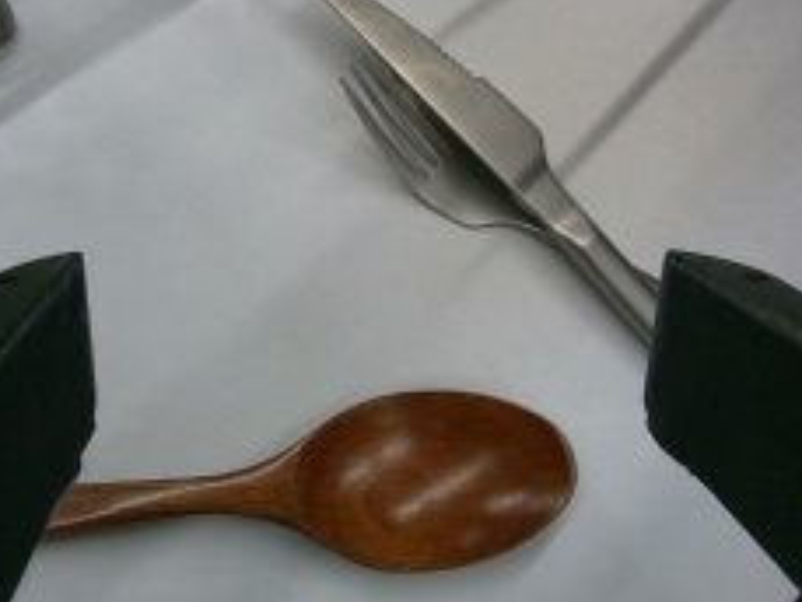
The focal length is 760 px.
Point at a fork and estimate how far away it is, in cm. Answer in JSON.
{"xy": [439, 166], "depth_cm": 22.7}
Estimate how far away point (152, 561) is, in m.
0.18
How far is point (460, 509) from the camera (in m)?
0.18
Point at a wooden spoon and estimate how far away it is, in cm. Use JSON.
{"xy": [429, 477], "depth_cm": 18.1}
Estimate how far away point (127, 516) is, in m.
0.18
